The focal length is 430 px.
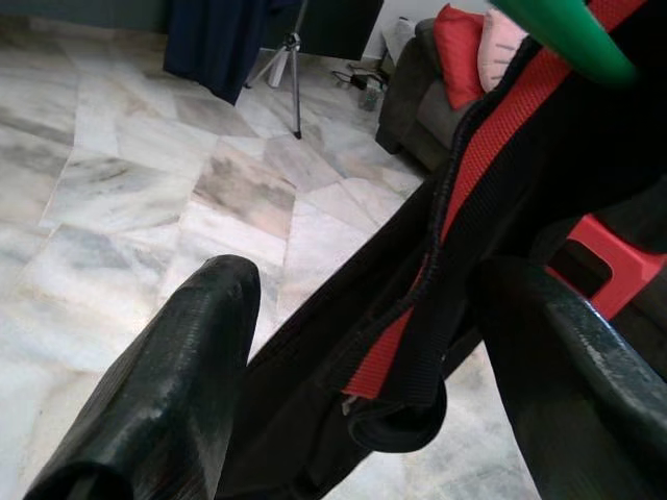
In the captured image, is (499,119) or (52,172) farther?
(52,172)

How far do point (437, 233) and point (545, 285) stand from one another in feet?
0.076

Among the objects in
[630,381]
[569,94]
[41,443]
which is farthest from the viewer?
[41,443]

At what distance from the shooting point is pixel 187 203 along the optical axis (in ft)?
3.835

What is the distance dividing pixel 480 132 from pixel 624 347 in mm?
48

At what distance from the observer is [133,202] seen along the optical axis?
1.096 m

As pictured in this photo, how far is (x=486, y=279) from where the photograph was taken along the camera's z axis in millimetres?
88

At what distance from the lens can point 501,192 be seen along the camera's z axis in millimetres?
92

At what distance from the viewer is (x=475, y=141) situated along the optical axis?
0.088 m

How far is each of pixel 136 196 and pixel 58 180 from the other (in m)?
0.183

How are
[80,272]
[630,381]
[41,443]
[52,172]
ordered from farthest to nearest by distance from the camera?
[52,172]
[80,272]
[41,443]
[630,381]

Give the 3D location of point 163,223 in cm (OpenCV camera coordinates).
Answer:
(-46.9, -6.5, 108.6)

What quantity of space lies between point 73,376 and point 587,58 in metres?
0.916

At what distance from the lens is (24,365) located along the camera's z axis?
74.5 centimetres

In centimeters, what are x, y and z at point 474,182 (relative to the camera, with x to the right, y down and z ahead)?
(2.8, -1.4, 8.8)

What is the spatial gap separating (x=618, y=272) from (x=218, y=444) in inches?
48.33

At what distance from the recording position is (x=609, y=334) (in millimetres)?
64

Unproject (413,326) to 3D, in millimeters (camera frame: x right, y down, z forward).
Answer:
(16, 18, 94)

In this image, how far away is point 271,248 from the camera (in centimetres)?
117.1

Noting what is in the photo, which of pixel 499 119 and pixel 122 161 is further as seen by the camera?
pixel 122 161

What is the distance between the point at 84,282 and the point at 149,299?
0.448 ft

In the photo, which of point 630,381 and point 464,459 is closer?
point 630,381

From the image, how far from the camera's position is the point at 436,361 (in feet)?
0.327
